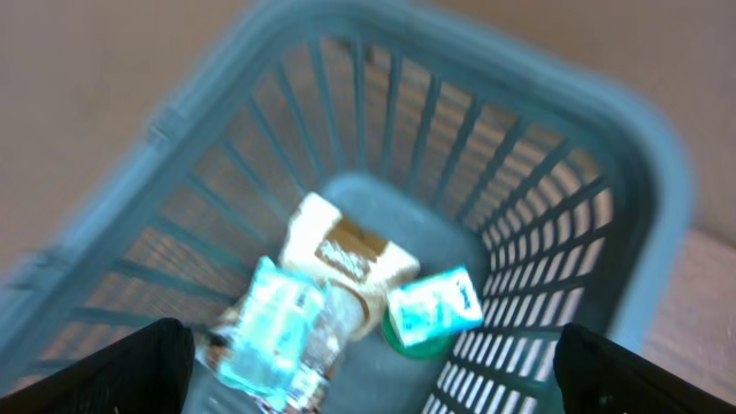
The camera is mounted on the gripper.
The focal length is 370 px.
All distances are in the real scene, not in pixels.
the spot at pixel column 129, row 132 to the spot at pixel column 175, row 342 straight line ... 49.2 centimeters
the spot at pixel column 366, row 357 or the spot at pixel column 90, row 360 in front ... The spot at pixel column 90, row 360
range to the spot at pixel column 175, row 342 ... 9.2 centimeters
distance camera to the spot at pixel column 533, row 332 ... 25.3 centimeters
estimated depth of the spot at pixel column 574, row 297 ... 22.6 centimeters
